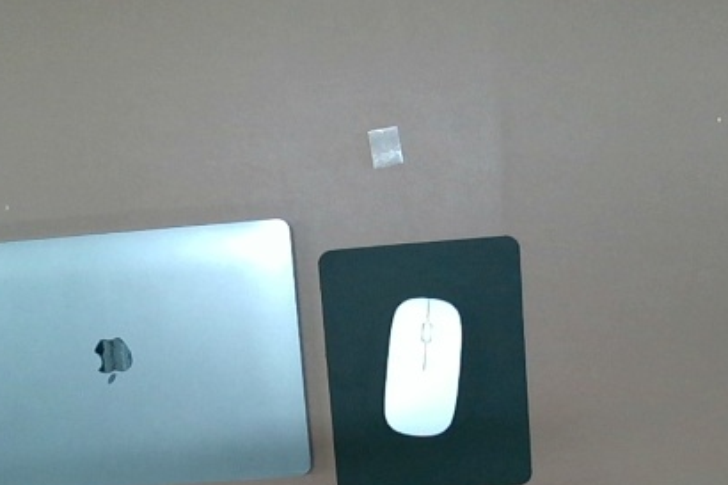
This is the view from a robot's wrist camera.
<question>Shove the laptop away from the mouse: does it go left or right in this picture?</question>
<answer>Left.</answer>
<question>Is it false or true that the laptop lies on the side of the mouse opposite the left?</question>
<answer>False.</answer>
<question>Suppose you set the mouse and the laptop one over the other. Which one could be fully concealed beneath the other, the laptop or the mouse?</question>
<answer>The mouse.</answer>
